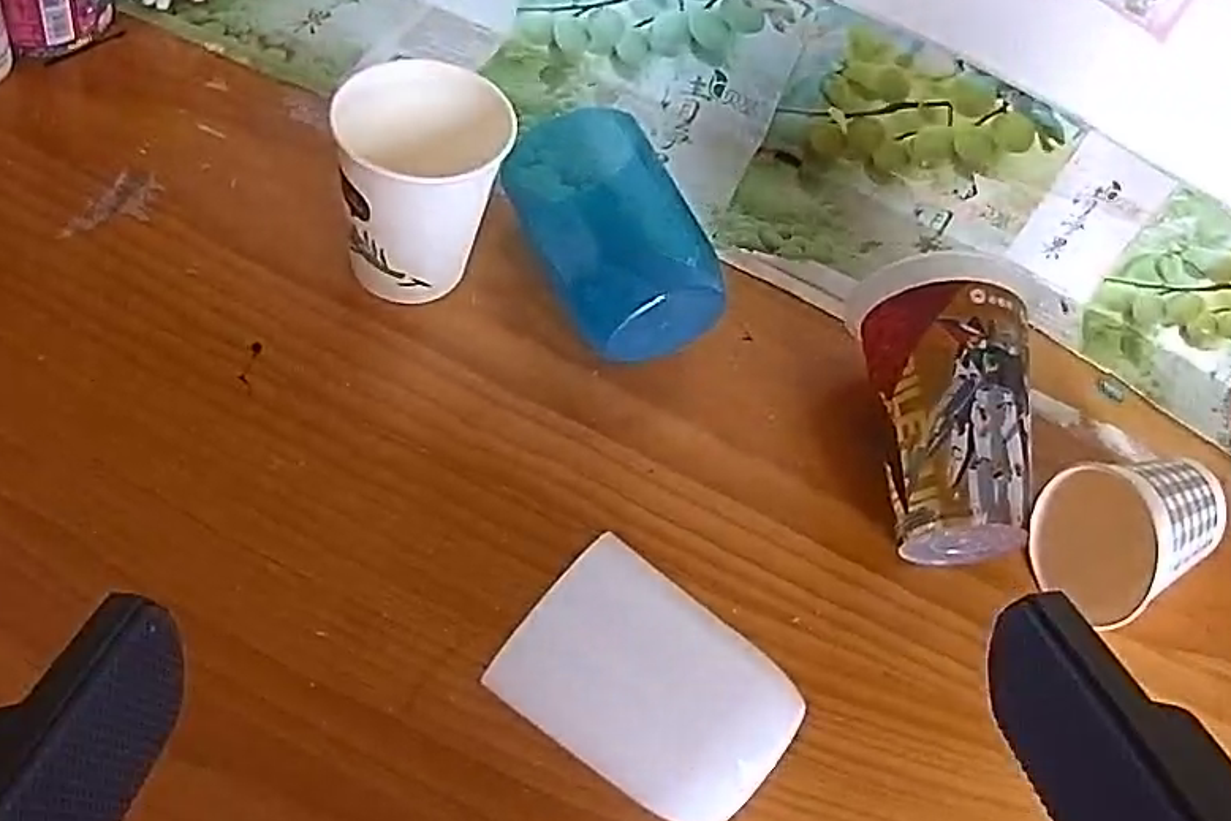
To grab the blue cup at 614,233 from the side while staying clear of the white paper cup at 420,133, approach from its left or right side, camera's view?
=> Right
Turn the photo upside down with a half-turn. Is the white paper cup at 420,133 then to the right or left of the blue cup at 614,233?
=> Right
